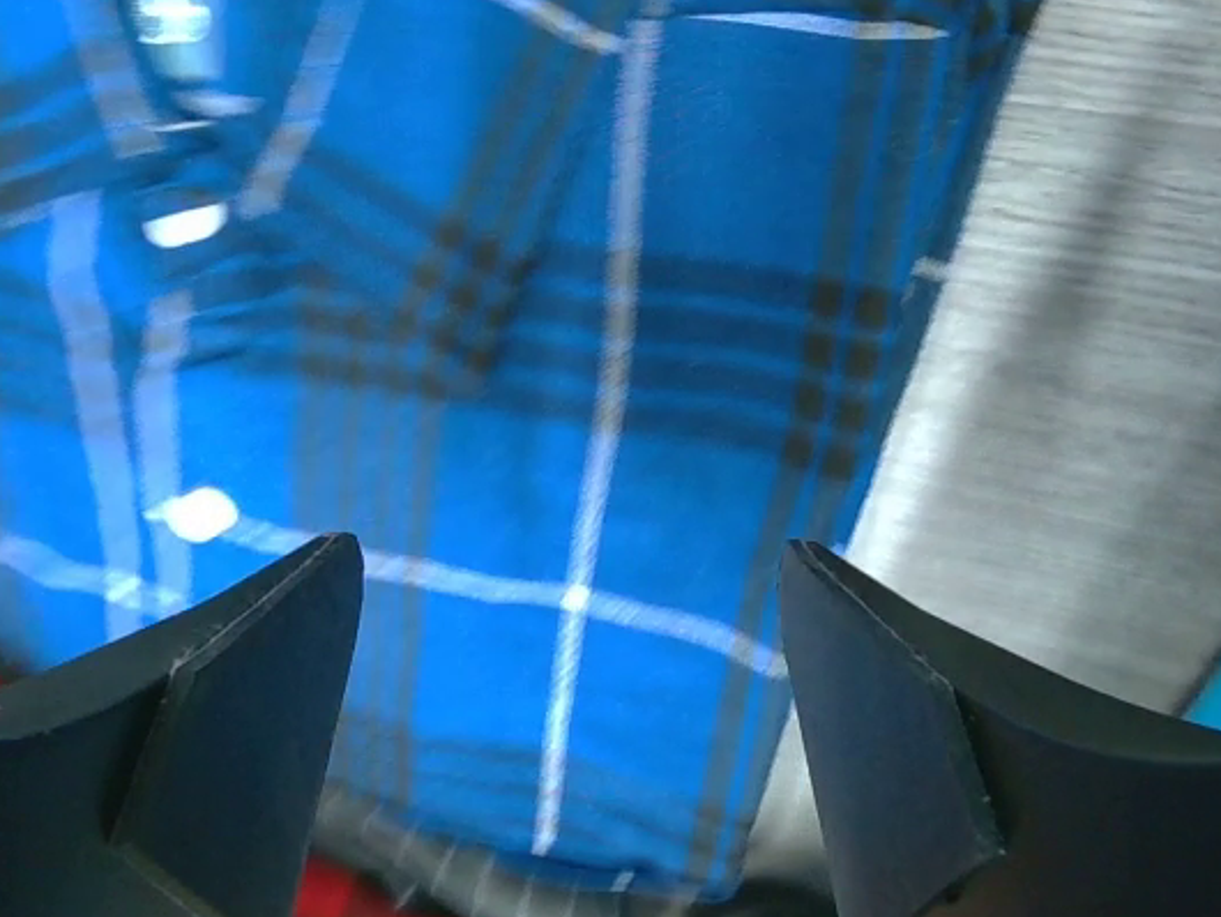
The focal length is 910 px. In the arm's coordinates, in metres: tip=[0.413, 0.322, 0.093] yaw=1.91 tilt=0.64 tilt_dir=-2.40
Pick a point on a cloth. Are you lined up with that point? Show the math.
Cloth: pixel (556, 201)
Going straight down, the gripper lands at: (629, 468)
Gap right in the picture ≈ -0.015 m
Gap up in the picture ≈ 0.055 m
Picture right, in the arm's axes = (cos(yaw), sin(yaw)) = (cos(1.91), sin(1.91)) = (-0.333, 0.943)
Picture up, in the arm's axes = (-sin(yaw), cos(yaw)) = (-0.943, -0.333)
Move = gap right · picture right + gap up · picture up = -0.015 · (-0.333, 0.943) + 0.055 · (-0.943, -0.333) = (-0.047, -0.032) m
Goal = tip + move = (0.413, 0.322) + (-0.047, -0.032) = (0.366, 0.290) m
Length of the move = √((-0.047)² + (-0.032)²) = 0.057 m
Lined up (within 0.02 m)? 0.057 ≥ 0.02, so no
